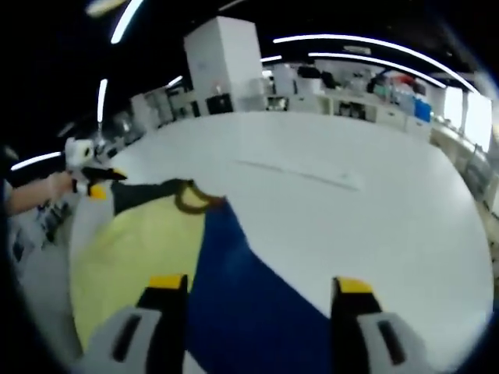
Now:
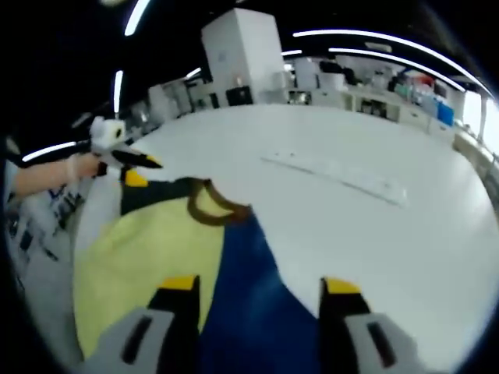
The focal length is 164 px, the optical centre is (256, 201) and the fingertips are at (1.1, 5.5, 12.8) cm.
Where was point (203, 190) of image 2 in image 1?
[187, 188]
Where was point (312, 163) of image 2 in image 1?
[288, 163]
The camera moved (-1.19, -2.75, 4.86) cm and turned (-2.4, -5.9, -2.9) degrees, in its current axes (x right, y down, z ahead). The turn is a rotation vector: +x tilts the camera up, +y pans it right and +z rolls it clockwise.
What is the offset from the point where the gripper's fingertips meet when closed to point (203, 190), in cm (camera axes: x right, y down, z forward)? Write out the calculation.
Same point in image 1: (187, 188)
Lens distortion: too large to triangulate
Estimated depth ≈ 29.0 cm
Right of the camera ≈ -9.7 cm
Down from the camera ≈ -2.0 cm
From the fingertips = (right, down, depth) - fingertips = (-9.7, -2.0, 29.0) - (1.1, 5.5, 12.8) = (-10.8, -7.5, 16.2) cm
Between the fingers? no
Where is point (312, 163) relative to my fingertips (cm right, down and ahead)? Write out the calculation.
Same point in image 1: (288, 163)
Lens distortion: too large to triangulate
Estimated depth ≈ 30.6 cm
Right of the camera ≈ 11.0 cm
Down from the camera ≈ -7.5 cm
From the fingertips = (right, down, depth) - fingertips = (11.0, -7.5, 30.6) - (1.1, 5.5, 12.8) = (9.9, -13.0, 17.8) cm
Between the fingers? no
